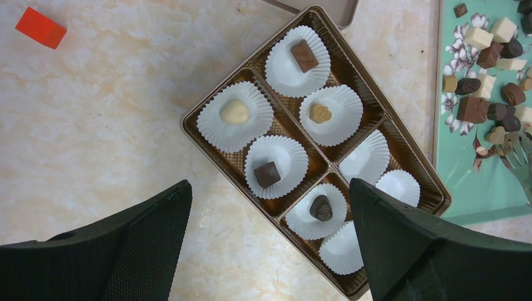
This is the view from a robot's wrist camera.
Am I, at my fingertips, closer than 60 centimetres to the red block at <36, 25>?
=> Yep.
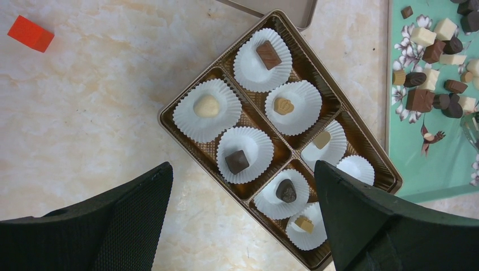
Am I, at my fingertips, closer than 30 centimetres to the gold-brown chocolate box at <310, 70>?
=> Yep.
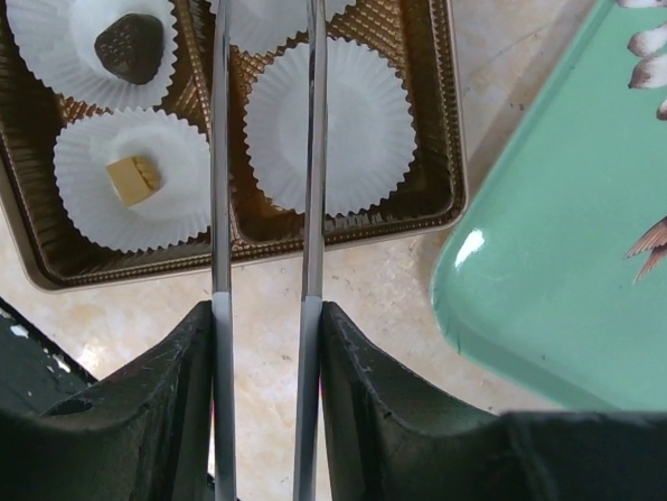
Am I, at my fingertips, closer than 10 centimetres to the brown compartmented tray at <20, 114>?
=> Nope.
